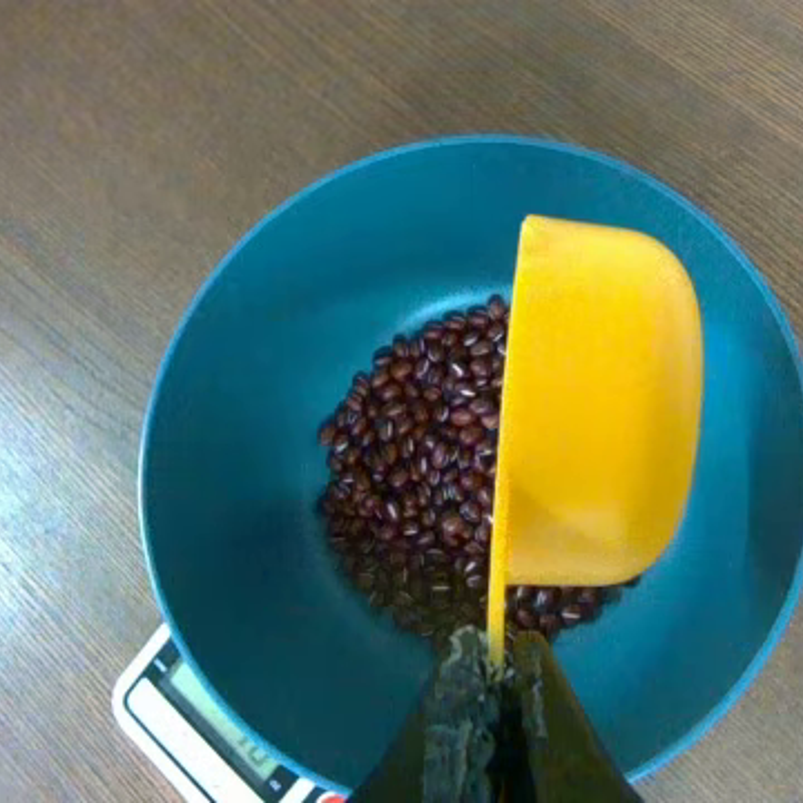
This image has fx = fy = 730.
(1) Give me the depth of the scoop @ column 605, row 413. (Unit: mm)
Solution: It's about 102 mm away.
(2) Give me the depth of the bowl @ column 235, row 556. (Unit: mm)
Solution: It's about 202 mm away.
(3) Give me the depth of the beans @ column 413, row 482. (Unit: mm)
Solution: It's about 235 mm away.
